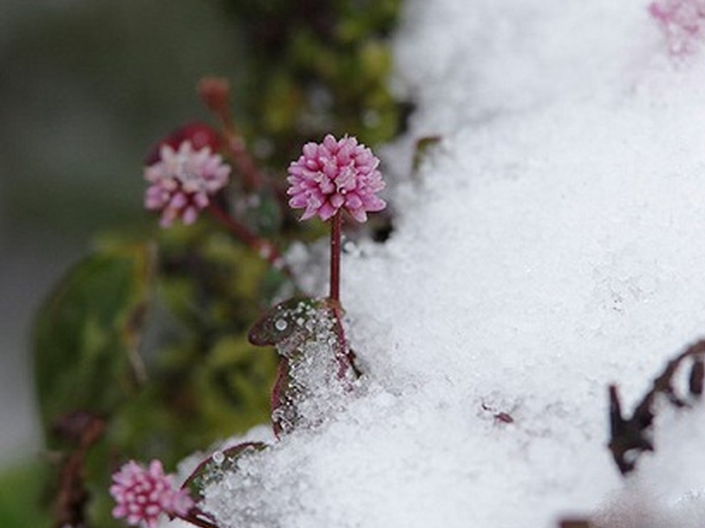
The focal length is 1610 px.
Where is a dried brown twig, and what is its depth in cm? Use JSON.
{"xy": [645, 412], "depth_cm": 12.5}
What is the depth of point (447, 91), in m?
0.166
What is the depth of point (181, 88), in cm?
19.0
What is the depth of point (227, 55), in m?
0.188
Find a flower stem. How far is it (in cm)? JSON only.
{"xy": [335, 260], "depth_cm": 13.3}
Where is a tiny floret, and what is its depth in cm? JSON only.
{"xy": [336, 180], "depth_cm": 13.0}
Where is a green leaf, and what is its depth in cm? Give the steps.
Position in the image: (94, 332)
Opposite edges: (47, 431), (127, 244)
Apparent size = sqrt((127 - 47)^2 + (431 - 244)^2) = 203 px
True size ≈ 2.1 cm
Distance from the camera = focal length * true size / apparent size = 1610 * 2.1 / 203 = 16.7 cm
